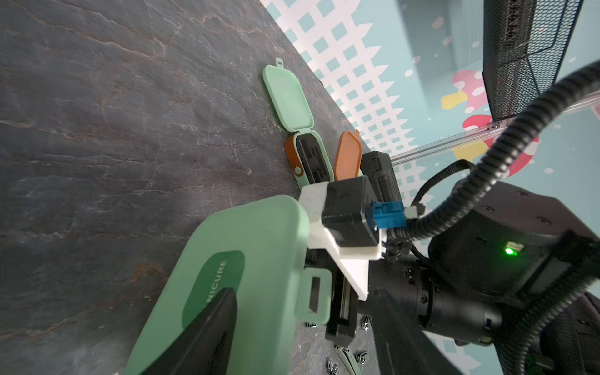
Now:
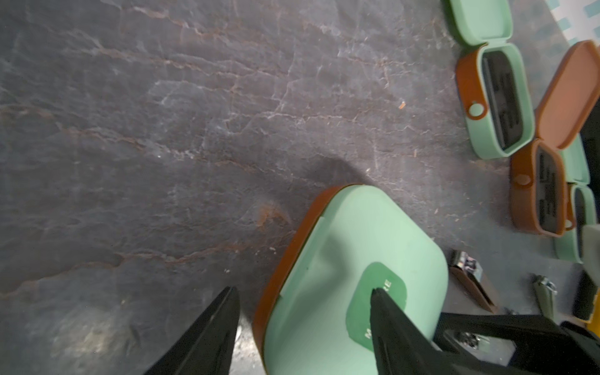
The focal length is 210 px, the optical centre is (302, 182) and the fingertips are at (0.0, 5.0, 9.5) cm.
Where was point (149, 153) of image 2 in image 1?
[12, 241]
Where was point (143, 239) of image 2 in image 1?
[4, 321]
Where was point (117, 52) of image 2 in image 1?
out of view
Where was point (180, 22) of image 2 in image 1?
[48, 129]
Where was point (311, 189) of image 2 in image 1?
[180, 243]
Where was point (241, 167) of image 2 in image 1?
[114, 236]
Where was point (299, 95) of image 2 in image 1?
[166, 174]
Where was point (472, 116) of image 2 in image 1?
[297, 174]
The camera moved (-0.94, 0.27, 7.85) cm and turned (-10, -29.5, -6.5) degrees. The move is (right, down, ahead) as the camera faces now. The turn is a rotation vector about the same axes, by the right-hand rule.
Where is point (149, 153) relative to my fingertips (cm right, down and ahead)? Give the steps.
Match in image 1: (12, 241)
Lens distortion: small
Without the rotation = (12, 241) rotated by (10, 29.5, 6.5) degrees = (207, 172)
Parallax in x = 207 - 149 = 58 px
Pixels from centre = 207 - 302 = -95 px
Depth = (focal length · move right - pixels from centre · move ahead) / parallax = (210 · (-0.94) - (-95) · 7.85) / 58 = (-197.4 - (-745.75)) / 58 = 548.35 / 58 = 9.5 cm
Right of the camera = (x - centre x) · depth / focal length = (149 - 302) · 9.5 / 210 = -6.9 cm
Down from the camera = (y - centre y) · depth / focal length = (153 - 182) · 9.5 / 210 = -1.3 cm
Offset = (right, down, depth) - fingertips = (-6.9, -1.3, 9.5) - (0.0, 5.0, 9.5) = (-6.9, -6.3, 0.0) cm
Between the fingers? no
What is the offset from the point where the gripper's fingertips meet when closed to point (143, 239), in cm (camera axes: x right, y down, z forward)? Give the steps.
Match in image 1: (4, 321)
Lens distortion: small
Without the rotation = (4, 321) rotated by (10, 29.5, 6.5) degrees = (205, 219)
Parallax in x = 205 - 143 = 62 px
Pixels from centre = 205 - 302 = -97 px
Depth = (focal length · move right - pixels from centre · move ahead) / parallax = (210 · (-0.94) - (-97) · 7.85) / 62 = (-197.4 - (-761.45)) / 62 = 564.05 / 62 = 9.1 cm
Right of the camera ≈ -6.9 cm
Down from the camera ≈ 2.3 cm
Offset = (right, down, depth) - fingertips = (-6.9, 2.3, 9.1) - (0.0, 5.0, 9.5) = (-6.9, -2.7, -0.4) cm
Between the fingers? no
